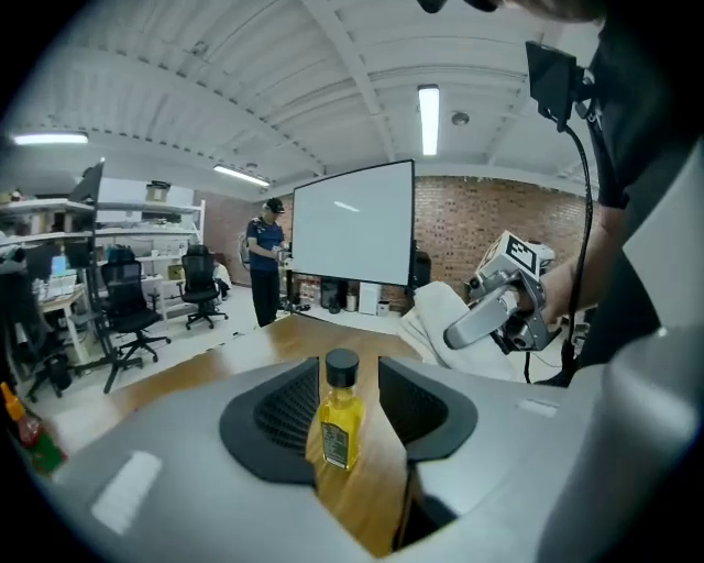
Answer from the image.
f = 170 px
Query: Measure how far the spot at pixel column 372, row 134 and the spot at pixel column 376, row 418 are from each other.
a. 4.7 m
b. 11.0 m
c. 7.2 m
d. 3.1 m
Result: d.
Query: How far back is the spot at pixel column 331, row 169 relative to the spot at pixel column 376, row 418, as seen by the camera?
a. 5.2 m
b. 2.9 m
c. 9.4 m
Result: b.
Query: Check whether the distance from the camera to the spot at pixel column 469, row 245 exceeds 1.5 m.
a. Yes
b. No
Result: a.
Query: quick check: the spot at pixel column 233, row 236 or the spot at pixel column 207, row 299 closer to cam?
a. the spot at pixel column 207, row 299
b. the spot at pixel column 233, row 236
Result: a.
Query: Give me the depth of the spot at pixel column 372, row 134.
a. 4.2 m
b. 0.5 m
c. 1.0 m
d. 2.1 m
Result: d.
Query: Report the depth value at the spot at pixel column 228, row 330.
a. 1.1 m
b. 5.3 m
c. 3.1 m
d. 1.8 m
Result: d.
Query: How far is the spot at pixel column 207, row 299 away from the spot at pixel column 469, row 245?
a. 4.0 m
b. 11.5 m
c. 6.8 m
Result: a.
